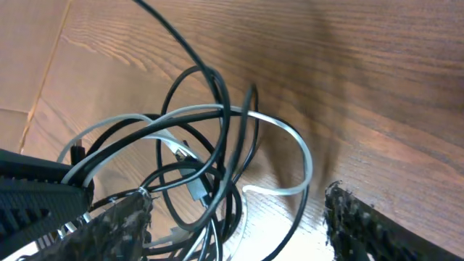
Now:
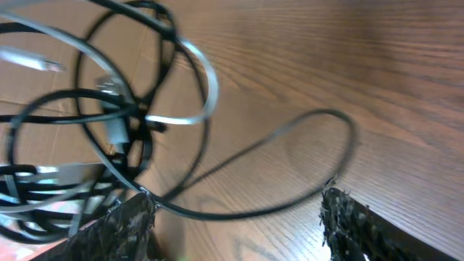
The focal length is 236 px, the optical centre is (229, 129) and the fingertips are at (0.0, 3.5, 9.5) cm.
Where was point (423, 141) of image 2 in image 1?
[339, 137]
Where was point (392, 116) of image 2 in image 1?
[313, 112]
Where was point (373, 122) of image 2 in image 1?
[297, 118]
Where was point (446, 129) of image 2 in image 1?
[357, 125]
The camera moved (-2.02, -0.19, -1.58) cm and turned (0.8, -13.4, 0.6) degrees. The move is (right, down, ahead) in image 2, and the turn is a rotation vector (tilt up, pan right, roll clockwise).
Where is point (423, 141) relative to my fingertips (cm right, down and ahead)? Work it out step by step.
In image 1: (339, 137)
Lens distortion: small
Without the rotation = (339, 137) rotated by (-0.8, 13.4, -0.6) degrees = (416, 140)
Disparity in x = 416 − 423 = -7 px, too small to triangulate
Depth by eye ≈ 20.5 cm
Right of the camera ≈ 17.1 cm
Down from the camera ≈ 1.1 cm
From the fingertips = (right, down, depth) − fingertips = (17.1, 1.1, 20.5) − (0.0, 3.5, 9.5) = (17.1, -2.4, 11.0) cm
Would closing now pinch that exact spot? no
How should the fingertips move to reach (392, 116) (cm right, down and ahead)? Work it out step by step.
In image 1: (313, 112)
Lens distortion: small
Without the rotation = (313, 112) rotated by (-0.8, 13.4, -0.6) degrees = (382, 112)
Disparity in x = 382 − 392 = -10 px
Pixels from centre = 382 − 229 = 153 px
Depth = (focal length × move right − pixels from centre × move ahead) ÷ disparity = (236 × (-2.02) − 153 × (-1.58)) ÷ (-10) = (-476.72 − (-241.74)) ÷ (-10) = -234.98 ÷ (-10) = 23.5 cm
Right of the camera ≈ 16.4 cm
Down from the camera ≈ -1.3 cm
From the fingertips = (right, down, depth) − fingertips = (16.4, -1.3, 23.5) − (0.0, 3.5, 9.5) = (16.4, -4.8, 14.0) cm
Would closing now pinch that exact spot? no
